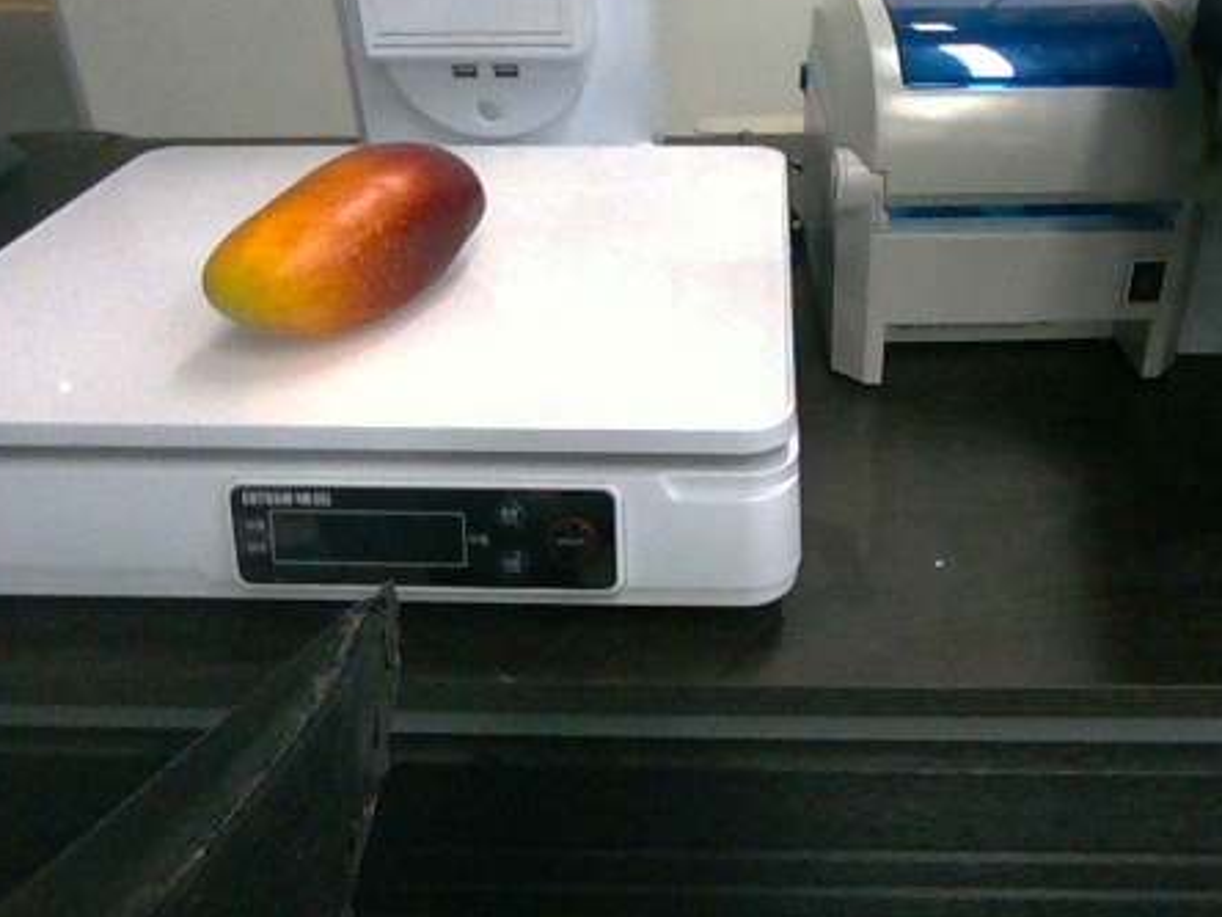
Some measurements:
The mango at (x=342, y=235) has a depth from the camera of 39.6 cm.
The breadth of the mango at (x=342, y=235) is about 5.8 cm.
